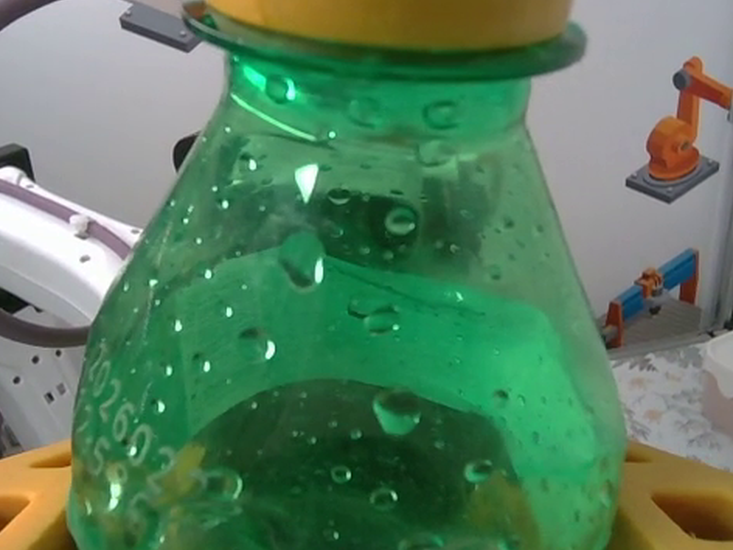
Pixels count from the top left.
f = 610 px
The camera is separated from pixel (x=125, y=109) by 65 cm.
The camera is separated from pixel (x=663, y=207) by 83 cm.
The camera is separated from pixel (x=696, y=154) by 80 cm.
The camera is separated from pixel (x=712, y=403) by 71 cm.
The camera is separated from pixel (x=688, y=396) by 76 cm.
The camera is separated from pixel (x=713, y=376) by 69 cm.
